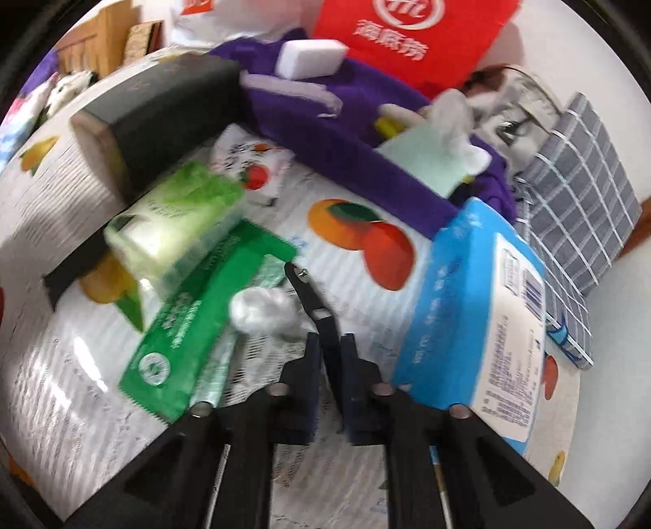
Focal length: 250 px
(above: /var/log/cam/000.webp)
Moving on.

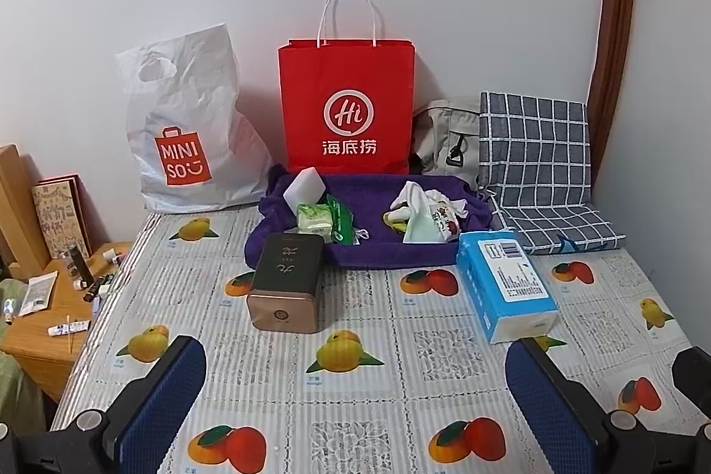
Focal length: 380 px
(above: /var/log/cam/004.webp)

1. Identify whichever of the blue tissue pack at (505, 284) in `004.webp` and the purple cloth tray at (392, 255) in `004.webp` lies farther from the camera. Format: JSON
{"value": "purple cloth tray"}
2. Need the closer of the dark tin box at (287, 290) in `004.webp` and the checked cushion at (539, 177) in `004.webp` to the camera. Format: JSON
{"value": "dark tin box"}
